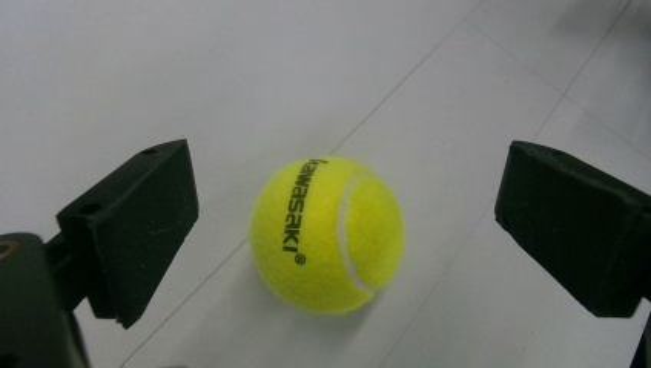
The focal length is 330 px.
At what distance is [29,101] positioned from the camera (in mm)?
178

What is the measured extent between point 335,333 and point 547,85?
0.770 feet

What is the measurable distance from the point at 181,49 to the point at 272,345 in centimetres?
17.8

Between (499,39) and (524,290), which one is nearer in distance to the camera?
(524,290)

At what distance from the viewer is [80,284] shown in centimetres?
6.1

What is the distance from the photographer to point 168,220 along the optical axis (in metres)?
0.077

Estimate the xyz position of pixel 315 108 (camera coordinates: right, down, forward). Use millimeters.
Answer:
(-6, -47, 207)

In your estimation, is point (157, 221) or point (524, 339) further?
point (524, 339)

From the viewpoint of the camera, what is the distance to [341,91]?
0.214 meters

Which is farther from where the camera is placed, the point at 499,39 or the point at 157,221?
the point at 499,39

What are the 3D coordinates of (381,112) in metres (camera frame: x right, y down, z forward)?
(0.036, -0.046, 0.214)

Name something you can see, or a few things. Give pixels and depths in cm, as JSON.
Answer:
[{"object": "ball", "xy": [326, 233], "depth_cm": 11.7}]

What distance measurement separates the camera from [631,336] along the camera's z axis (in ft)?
0.627

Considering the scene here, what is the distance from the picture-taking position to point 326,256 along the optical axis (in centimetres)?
11.7

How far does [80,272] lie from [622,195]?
0.340ft

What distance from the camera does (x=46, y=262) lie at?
56 mm

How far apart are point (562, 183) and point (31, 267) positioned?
0.344 feet

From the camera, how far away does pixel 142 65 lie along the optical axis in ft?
0.644
